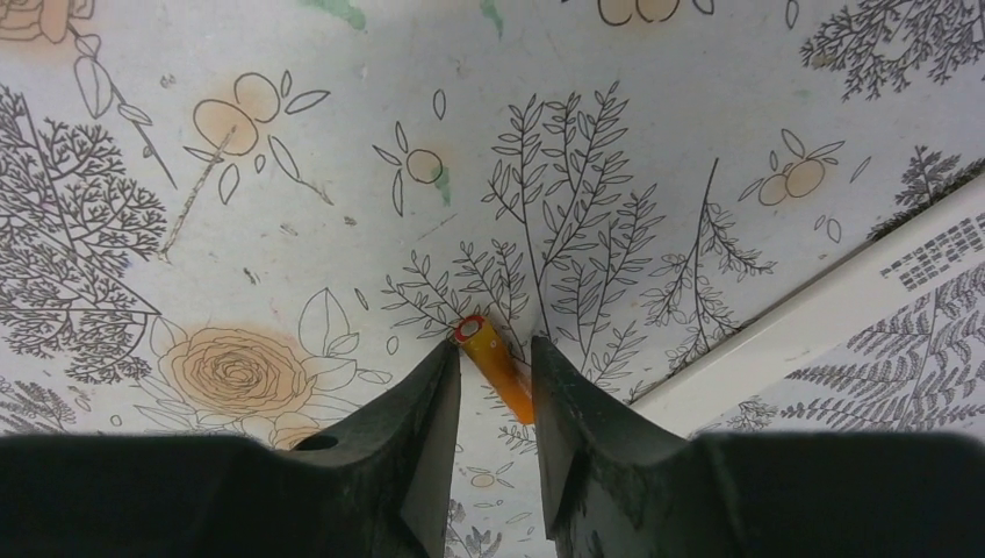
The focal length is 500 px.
**Question:** How far away is the orange battery from the hand's fingertips?
**Answer:** 0.008 metres.

